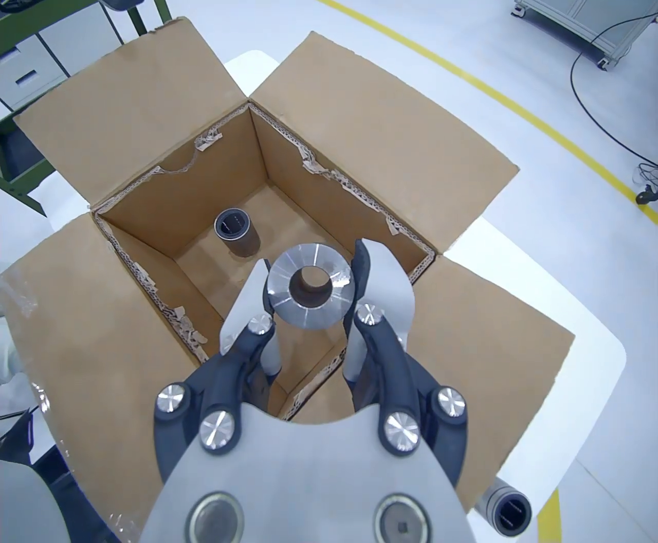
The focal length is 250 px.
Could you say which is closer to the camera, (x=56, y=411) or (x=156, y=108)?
(x=56, y=411)

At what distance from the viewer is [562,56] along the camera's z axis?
5.026ft

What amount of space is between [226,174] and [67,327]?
0.856 feet

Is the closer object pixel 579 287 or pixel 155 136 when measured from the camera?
pixel 155 136

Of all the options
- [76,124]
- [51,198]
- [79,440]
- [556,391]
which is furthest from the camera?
[51,198]

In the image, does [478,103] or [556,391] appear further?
[478,103]

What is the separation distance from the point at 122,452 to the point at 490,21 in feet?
9.242

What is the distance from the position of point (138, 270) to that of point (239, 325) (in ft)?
0.713

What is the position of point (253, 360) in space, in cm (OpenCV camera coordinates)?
(-2.2, 3.3, 8.1)

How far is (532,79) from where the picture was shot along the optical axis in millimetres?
1434

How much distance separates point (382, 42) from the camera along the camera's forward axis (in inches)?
59.84

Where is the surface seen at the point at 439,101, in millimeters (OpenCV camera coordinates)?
(692, -912, 1359)

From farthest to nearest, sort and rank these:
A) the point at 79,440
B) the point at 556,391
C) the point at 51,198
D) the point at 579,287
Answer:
the point at 579,287
the point at 51,198
the point at 556,391
the point at 79,440

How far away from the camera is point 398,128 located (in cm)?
26.2

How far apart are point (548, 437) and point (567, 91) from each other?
7.127ft

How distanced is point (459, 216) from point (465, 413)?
21.8cm

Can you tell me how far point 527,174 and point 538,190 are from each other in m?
0.101

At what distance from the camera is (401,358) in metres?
0.074

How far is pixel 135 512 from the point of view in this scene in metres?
0.164

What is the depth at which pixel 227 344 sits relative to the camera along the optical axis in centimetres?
8.4

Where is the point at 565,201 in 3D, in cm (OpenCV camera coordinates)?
(125.8, -29.5, 115.0)

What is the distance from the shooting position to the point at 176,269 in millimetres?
371

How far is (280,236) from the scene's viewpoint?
1.352 ft
